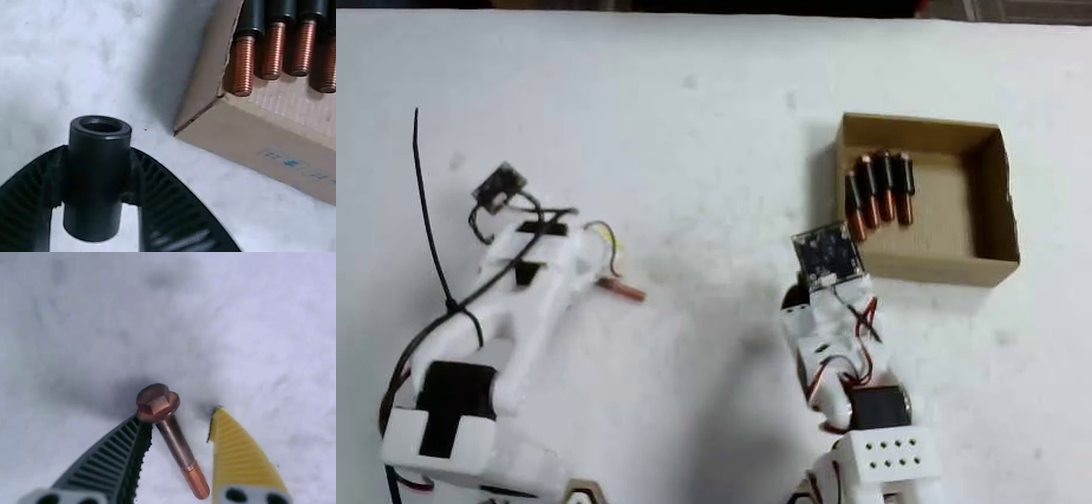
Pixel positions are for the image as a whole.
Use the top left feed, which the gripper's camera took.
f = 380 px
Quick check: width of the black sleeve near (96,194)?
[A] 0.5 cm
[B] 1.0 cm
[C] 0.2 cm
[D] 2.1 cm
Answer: D
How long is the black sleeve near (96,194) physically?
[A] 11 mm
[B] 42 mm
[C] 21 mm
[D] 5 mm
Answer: B
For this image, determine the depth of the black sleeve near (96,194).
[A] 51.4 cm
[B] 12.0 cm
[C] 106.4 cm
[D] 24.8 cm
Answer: B
